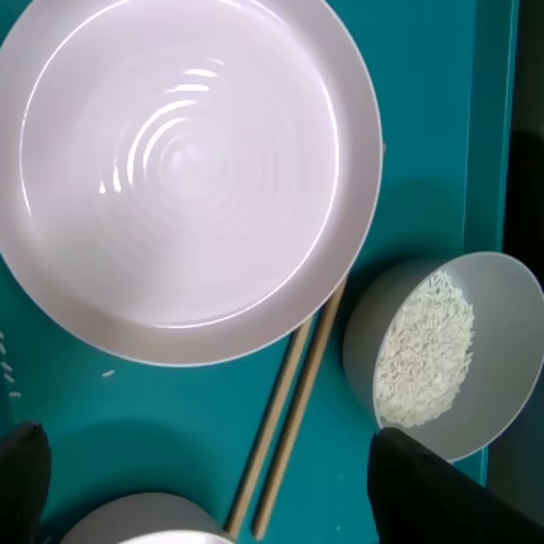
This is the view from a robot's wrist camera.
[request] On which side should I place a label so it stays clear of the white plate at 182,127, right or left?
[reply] right
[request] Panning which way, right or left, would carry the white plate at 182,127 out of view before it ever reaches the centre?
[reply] right
